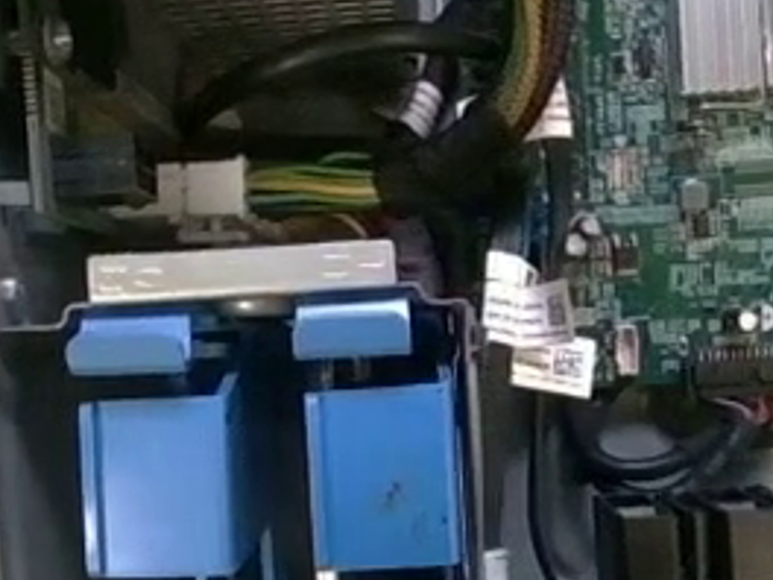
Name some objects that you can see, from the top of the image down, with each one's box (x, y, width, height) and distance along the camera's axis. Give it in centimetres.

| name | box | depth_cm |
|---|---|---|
| black cable bundle | [176, 12, 322, 126] | 21.9 |
| blue drive bracket | [293, 296, 120, 64] | 16.2 |
| blue drive bracket | [64, 313, 129, 65] | 16.4 |
| blue drive bracket | [305, 369, 161, 202] | 16.6 |
| blue drive bracket | [79, 372, 179, 208] | 16.9 |

